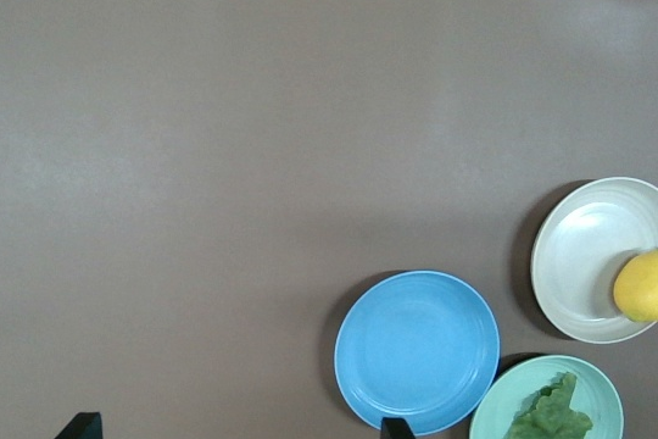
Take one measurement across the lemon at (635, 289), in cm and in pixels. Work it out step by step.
Physical size ≈ 7.6 cm
Endpoints: (635, 256), (635, 321)
Apparent size = 321 − 256 = 65 px
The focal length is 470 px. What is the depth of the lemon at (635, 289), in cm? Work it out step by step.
Depth = focal length × physical size / apparent size = 470 × 7.6 / 65 = 55.0 cm
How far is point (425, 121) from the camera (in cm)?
53.7
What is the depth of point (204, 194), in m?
0.53
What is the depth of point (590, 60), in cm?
54.5
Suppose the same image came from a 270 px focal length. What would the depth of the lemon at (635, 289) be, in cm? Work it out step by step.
Depth = focal length × physical size / apparent size = 270 × 7.6 / 65 = 31.6 cm
